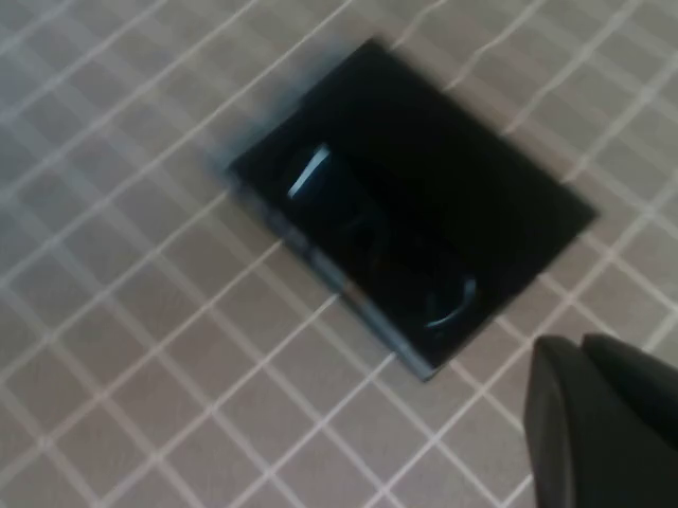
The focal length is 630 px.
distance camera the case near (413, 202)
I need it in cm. 35.9 centimeters
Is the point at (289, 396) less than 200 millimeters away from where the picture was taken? no
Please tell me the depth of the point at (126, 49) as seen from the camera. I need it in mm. 429 millimeters
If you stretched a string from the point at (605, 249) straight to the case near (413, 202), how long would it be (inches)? 5.0 inches
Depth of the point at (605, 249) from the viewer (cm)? 38.9 centimeters
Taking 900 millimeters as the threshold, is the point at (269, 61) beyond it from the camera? no
